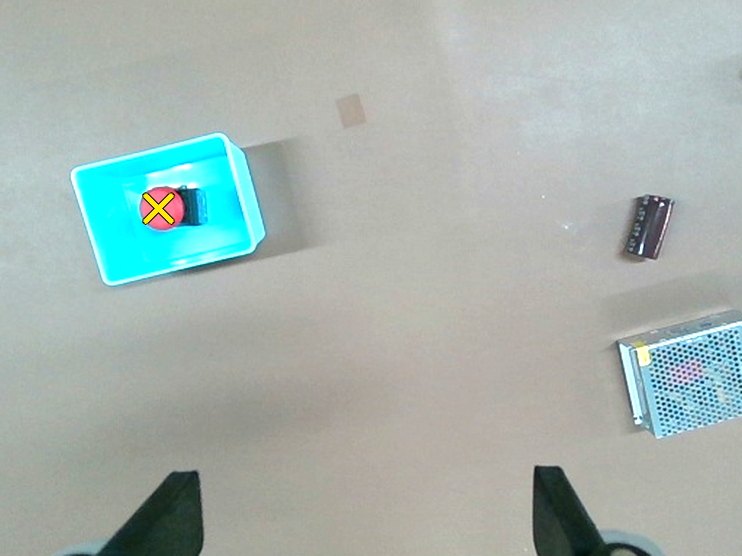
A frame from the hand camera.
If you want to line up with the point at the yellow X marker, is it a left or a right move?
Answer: left
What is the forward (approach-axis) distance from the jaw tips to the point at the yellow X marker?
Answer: 332 millimeters
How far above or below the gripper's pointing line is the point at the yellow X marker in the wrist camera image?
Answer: up: 88 millimeters
